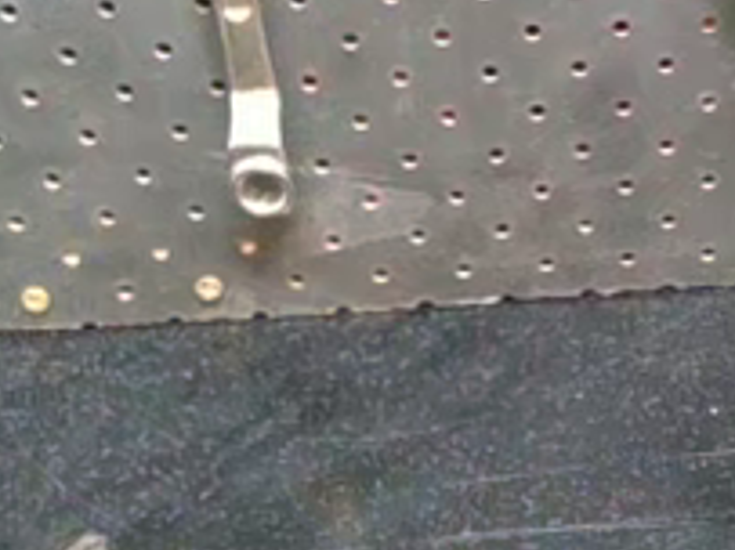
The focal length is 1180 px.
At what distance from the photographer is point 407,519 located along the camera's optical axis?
1.027ft

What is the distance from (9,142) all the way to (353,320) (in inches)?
4.37

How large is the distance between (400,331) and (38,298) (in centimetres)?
11.1

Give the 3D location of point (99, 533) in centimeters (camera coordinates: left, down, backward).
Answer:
(6.4, 6.4, -32.8)

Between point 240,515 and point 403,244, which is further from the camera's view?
point 403,244

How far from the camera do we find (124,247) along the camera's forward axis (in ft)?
1.26

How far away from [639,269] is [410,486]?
10.4 cm

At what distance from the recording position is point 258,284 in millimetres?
386

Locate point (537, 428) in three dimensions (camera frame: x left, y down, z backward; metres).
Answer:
(-0.048, 0.043, -0.332)

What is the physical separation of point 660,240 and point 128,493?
0.550 feet

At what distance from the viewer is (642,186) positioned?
355 mm

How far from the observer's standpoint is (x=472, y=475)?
1.057 ft

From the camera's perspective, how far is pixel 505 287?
37.8cm

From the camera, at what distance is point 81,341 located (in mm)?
395

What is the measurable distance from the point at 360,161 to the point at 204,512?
107mm

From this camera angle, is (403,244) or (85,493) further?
(403,244)

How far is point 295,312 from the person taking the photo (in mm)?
390

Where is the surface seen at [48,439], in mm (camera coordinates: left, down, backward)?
(84, 44, -360)

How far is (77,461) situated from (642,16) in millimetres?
198

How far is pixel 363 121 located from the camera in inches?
13.92

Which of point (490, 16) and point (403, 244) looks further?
point (403, 244)
